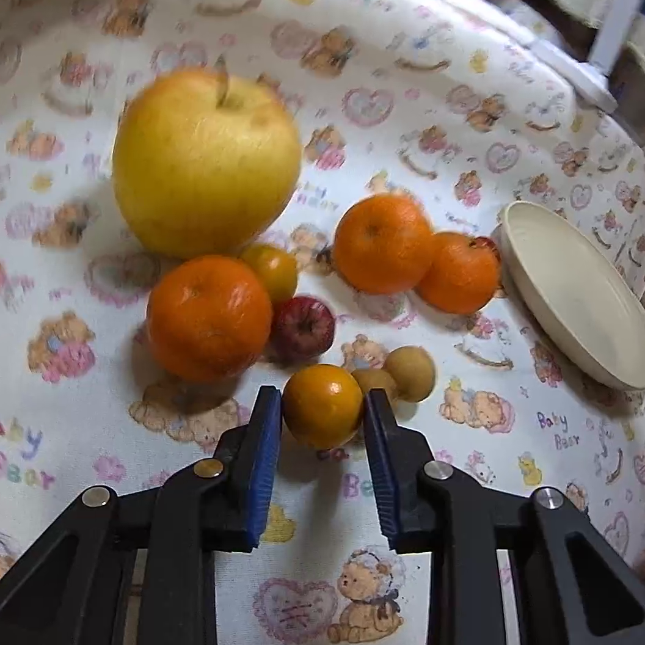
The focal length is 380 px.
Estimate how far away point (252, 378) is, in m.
0.145
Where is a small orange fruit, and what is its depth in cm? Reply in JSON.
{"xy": [321, 404], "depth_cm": 11.1}
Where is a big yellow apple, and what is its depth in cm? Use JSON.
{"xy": [204, 163], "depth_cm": 12.5}
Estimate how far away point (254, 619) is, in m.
0.088
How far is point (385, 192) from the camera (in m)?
0.268
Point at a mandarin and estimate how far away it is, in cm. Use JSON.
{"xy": [209, 316], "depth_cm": 11.6}
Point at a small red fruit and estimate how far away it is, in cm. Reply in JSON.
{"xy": [303, 325], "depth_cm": 14.6}
